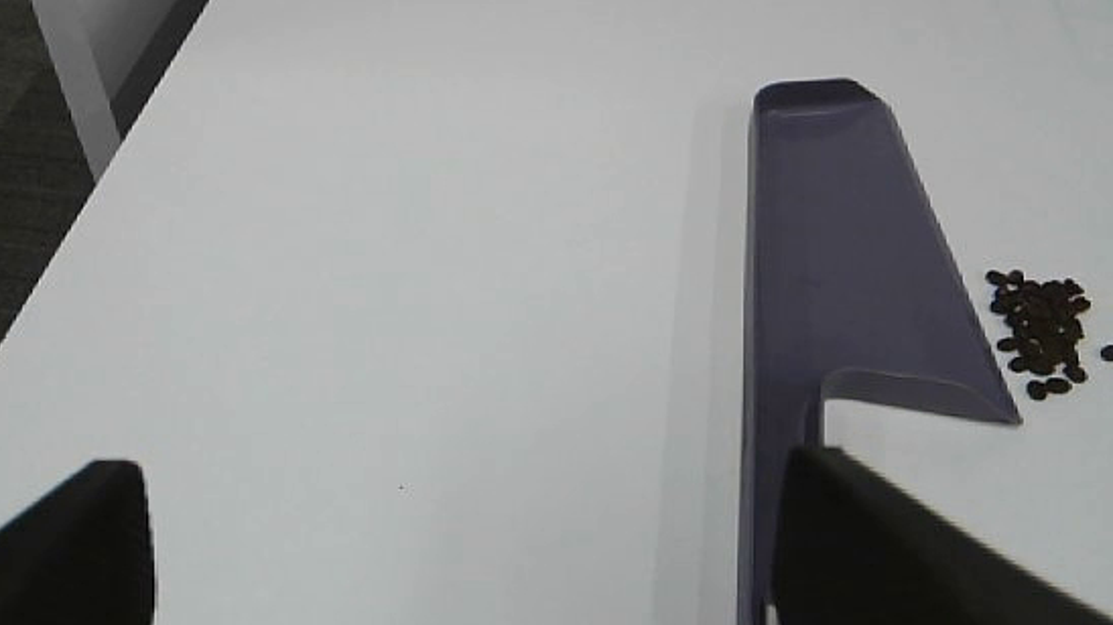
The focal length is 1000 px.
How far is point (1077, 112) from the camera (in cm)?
60.2
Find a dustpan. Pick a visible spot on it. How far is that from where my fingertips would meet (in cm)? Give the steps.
Where the fingertips would meet: at (458, 523), depth: about 12.1 cm
Dustpan: at (839, 252), depth: about 52.3 cm
Forward = object depth - fingertip depth = 52.3 - 12.1 = 40.2 cm
Right of the fingertips: about 19.8 cm
Down from the fingertips: about -3.6 cm
Total distance = sqrt(forward^2 + right^2 + down^2) = sqrt(40.2^2 + 19.8^2 + (-3.6)^2) = 45.0 cm
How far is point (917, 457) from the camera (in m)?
0.45
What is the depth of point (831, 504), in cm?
10.6
